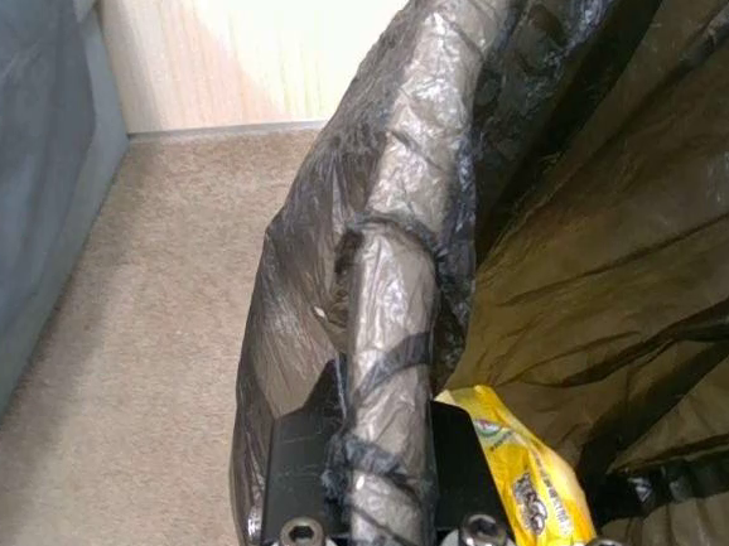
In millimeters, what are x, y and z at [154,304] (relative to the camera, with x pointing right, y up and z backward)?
(-259, -29, -742)

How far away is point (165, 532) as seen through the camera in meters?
0.55

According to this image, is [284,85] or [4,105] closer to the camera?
[4,105]

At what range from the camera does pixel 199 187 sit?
0.89m

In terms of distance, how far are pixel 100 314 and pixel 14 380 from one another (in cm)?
11.6

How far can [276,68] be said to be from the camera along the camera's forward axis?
921 mm

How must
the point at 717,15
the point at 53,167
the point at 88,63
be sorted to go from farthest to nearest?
1. the point at 88,63
2. the point at 53,167
3. the point at 717,15

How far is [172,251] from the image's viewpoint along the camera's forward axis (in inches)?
31.59

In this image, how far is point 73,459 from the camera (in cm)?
60.5

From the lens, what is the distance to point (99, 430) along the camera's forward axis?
2.057 ft

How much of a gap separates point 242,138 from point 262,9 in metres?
0.15

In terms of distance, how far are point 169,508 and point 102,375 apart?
178 millimetres

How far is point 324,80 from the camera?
928mm

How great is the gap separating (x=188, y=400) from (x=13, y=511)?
0.19 meters

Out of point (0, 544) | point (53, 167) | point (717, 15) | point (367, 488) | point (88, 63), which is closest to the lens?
point (367, 488)

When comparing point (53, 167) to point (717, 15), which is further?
point (53, 167)

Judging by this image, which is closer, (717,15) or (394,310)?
(394,310)

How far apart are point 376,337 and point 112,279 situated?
2.445 feet

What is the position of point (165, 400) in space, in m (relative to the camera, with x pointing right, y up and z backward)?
(-0.216, -0.104, -0.648)

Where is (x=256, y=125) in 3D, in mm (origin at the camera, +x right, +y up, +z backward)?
(-169, 171, -965)

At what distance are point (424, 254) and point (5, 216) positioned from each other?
583 mm

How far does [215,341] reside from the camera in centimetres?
69.7

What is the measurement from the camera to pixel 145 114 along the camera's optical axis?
0.96m
